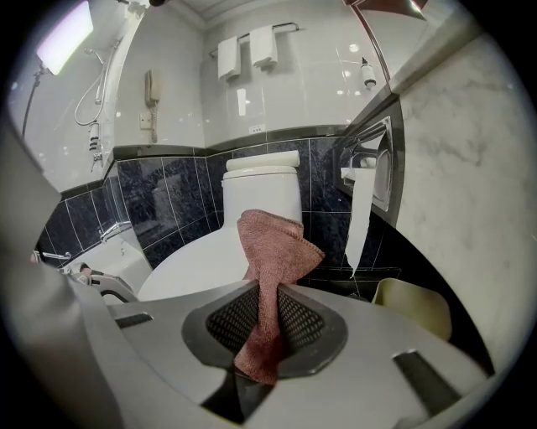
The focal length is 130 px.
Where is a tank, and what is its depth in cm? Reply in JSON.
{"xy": [271, 189], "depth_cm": 53.6}
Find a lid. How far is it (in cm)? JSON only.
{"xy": [263, 170], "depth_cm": 51.9}
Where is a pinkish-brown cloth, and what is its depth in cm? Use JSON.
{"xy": [278, 255], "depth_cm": 10.6}
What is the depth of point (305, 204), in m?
0.707
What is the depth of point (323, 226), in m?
0.722
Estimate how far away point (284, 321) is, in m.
0.083
